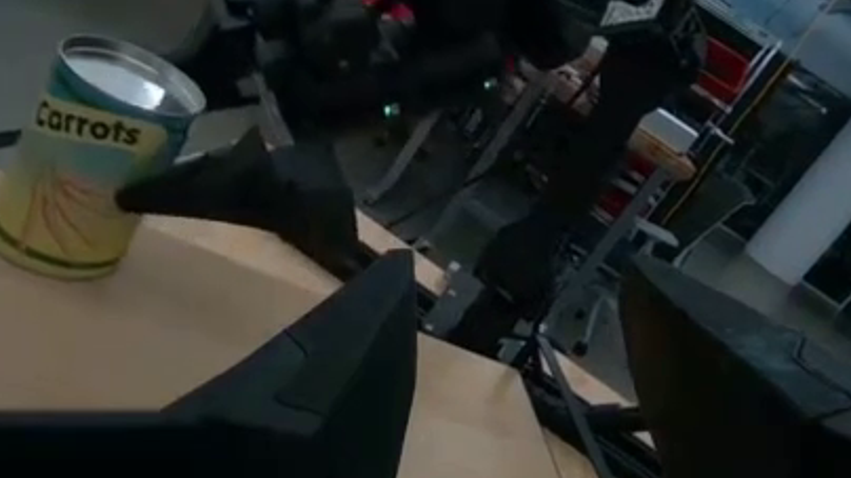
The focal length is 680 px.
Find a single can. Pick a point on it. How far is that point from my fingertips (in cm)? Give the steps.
Where the fingertips would meet: pixel (530, 290), depth: about 11.0 cm
Single can: pixel (85, 186), depth: about 31.3 cm
Forward = object depth - fingertip depth = 31.3 - 11.0 = 20.3 cm
Right of the fingertips: about -18.7 cm
Down from the fingertips: about -1.2 cm
Total distance = sqrt(forward^2 + right^2 + down^2) = sqrt(20.3^2 + (-18.7)^2 + (-1.2)^2) = 27.6 cm
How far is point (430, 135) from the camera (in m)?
3.851
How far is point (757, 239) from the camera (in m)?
4.843
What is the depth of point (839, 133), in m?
4.634
